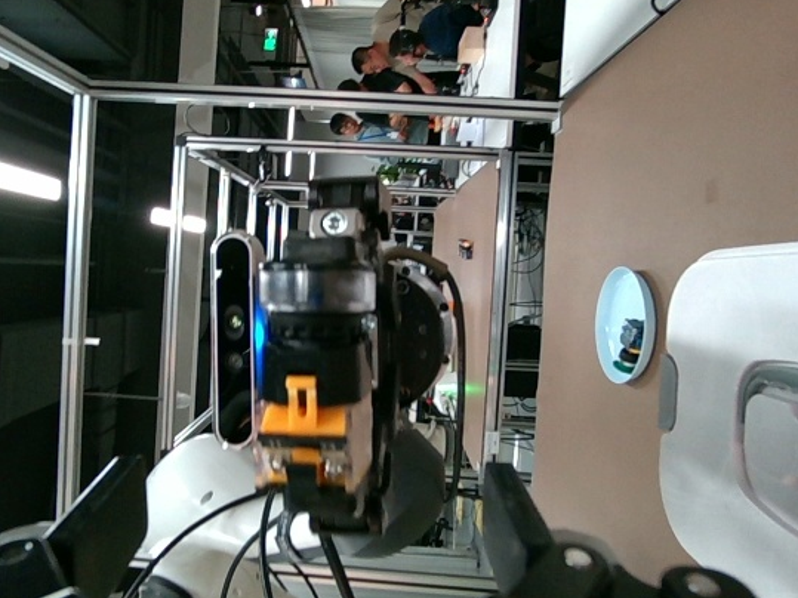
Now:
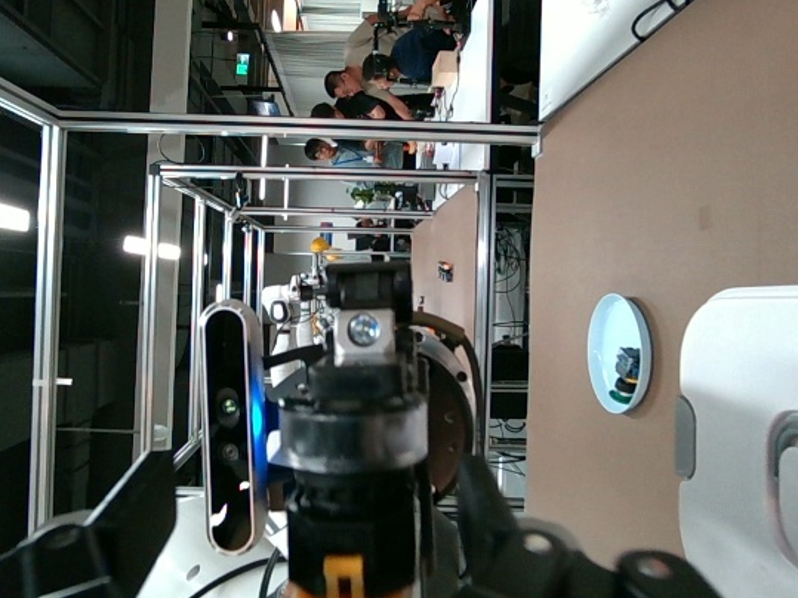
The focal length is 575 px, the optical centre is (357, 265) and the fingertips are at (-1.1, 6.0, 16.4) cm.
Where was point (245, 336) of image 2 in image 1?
[250, 262]
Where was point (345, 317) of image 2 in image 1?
[320, 213]
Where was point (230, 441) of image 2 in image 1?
[235, 351]
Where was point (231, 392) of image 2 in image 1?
[237, 309]
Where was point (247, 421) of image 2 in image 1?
[251, 337]
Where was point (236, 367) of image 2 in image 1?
[242, 288]
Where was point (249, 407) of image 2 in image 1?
[253, 326]
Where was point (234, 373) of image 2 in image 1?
[240, 293]
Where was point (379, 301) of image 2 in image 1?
[350, 205]
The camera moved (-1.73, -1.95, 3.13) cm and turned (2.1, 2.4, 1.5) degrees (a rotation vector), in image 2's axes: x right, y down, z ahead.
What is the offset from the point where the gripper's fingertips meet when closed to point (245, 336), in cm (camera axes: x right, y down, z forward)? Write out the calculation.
Same point in image 1: (250, 262)
Lens distortion: small
With the camera's turn undone = (250, 262) rotated by (-2.1, -2.4, -1.5) degrees = (225, 286)
Parallax in y = 286 - 336 = -50 px
Pixels from centre = 286 - 265 = 21 px
Depth = (focal length × move down - pixels from centre × move ahead) / parallax = (575 × (-1.95) - 21 × 3.13) / (-50) = (-1121.25 - 65.73) / (-50) = -1186.98 / (-50) = 23.7 cm
Right of the camera = (x - centre x) × depth / focal length = (245 - 357) × 23.7 / 575 = -4.6 cm
Down from the camera = (y - centre y) × depth / focal length = (336 - 265) × 23.7 / 575 = 2.9 cm
From the fingertips = (right, down, depth) - fingertips = (-4.6, 2.9, 23.7) - (-1.1, 6.0, 16.4) = (-3.5, -3.1, 7.3) cm
Is that point where the fingertips would close? no
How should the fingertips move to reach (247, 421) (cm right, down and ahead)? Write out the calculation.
Same point in image 1: (251, 337)
Lens distortion: small
With the camera's turn undone = (251, 337) rotated by (-2.1, -2.4, -1.5) degrees = (227, 362)
Parallax in y = 362 - 421 = -59 px
Pixels from centre = 362 - 265 = 97 px
Depth = (focal length × move down - pixels from centre × move ahead) / parallax = (575 × (-1.95) - 97 × 3.13) / (-59) = (-1121.25 - 303.61) / (-59) = -1424.86 / (-59) = 24.2 cm
Right of the camera = (x - centre x) × depth / focal length = (247 - 357) × 24.2 / 575 = -4.6 cm
Down from the camera = (y - centre y) × depth / focal length = (421 - 265) × 24.2 / 575 = 6.6 cm
From the fingertips = (right, down, depth) - fingertips = (-4.6, 6.6, 24.2) - (-1.1, 6.0, 16.4) = (-3.5, 0.6, 7.8) cm
Is that point where the fingertips would close? no
